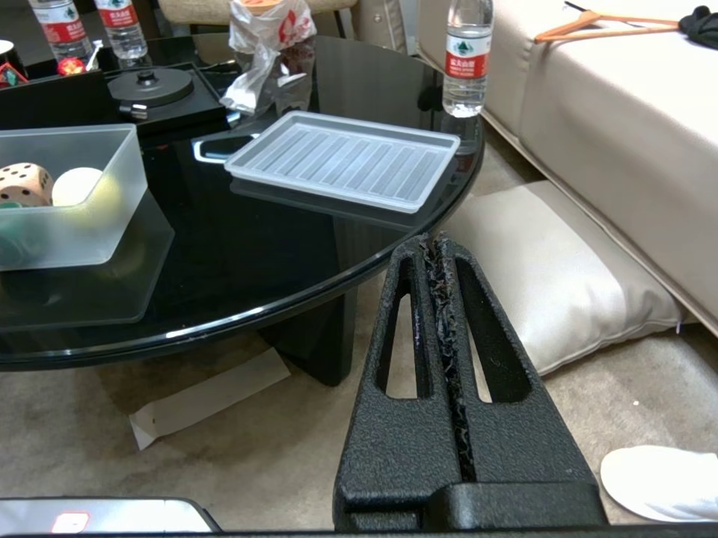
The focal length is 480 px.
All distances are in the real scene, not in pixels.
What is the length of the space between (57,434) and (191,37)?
816 mm

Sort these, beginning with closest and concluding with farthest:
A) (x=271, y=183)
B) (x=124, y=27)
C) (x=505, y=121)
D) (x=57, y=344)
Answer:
1. (x=57, y=344)
2. (x=271, y=183)
3. (x=124, y=27)
4. (x=505, y=121)

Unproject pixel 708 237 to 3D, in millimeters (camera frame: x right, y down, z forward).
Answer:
(549, -50, 727)

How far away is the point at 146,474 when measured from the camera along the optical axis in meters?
0.77

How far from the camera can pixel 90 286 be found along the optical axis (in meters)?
0.49

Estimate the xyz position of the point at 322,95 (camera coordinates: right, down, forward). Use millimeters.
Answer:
(-59, -291, 816)

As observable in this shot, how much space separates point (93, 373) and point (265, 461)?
395 millimetres

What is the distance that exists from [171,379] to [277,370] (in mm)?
192

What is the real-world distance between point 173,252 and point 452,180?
33.2 centimetres

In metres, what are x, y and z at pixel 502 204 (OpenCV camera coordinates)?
(0.316, -0.142, 1.044)

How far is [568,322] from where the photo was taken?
817 mm

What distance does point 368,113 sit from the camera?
0.76 m

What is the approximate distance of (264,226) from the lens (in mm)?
549

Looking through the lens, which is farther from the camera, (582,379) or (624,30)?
(624,30)

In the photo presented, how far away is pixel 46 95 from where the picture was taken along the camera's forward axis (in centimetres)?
65.9

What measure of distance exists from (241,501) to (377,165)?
0.53 metres

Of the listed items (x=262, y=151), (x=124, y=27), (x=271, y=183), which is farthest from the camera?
(x=124, y=27)

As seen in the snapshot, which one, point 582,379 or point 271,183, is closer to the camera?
point 271,183

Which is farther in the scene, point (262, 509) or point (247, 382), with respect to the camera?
point (247, 382)

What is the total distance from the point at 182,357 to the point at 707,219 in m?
0.93

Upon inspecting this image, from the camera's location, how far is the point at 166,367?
3.048ft

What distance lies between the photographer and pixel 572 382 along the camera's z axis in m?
0.86

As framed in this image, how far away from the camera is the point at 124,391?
0.89 m
